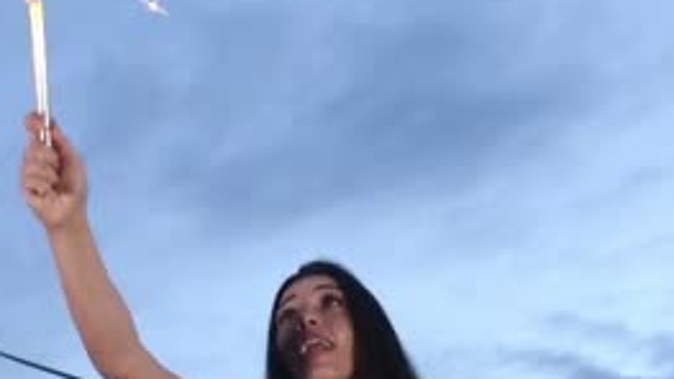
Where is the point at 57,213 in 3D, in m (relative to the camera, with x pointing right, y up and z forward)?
(-0.49, -0.04, 3.13)

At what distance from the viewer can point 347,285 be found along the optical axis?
3.62 meters

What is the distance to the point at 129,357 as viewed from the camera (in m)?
3.14

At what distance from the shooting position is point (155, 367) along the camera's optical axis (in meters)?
3.18

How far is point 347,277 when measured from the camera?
363 cm

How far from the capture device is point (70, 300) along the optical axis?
314 cm

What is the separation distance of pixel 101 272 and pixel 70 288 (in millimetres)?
63

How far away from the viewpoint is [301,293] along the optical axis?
3605 mm

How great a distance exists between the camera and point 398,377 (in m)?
3.55

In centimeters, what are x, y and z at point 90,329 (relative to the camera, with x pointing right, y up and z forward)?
(-43, -25, 312)

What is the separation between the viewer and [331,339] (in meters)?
3.54

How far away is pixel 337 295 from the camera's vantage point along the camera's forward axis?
3599 millimetres

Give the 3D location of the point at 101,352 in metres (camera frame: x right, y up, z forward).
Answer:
(-0.42, -0.29, 3.12)
